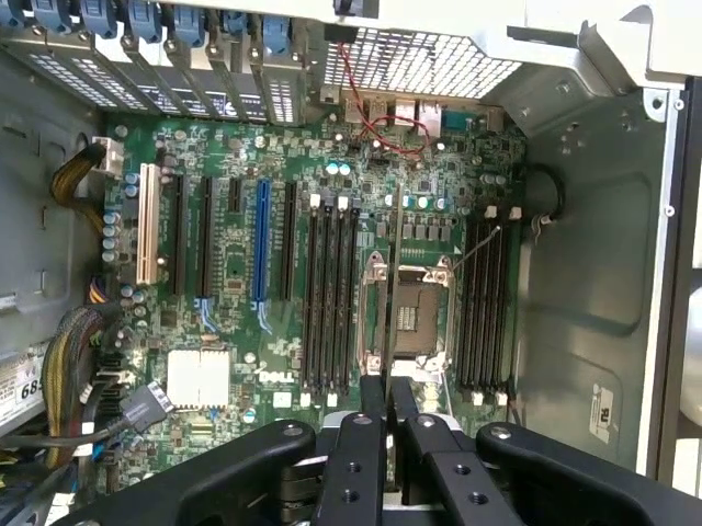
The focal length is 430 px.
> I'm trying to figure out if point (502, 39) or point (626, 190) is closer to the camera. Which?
point (502, 39)
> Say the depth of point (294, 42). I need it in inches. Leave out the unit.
8.4
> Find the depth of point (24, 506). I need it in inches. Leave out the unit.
9.7
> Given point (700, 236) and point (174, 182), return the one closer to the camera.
point (700, 236)
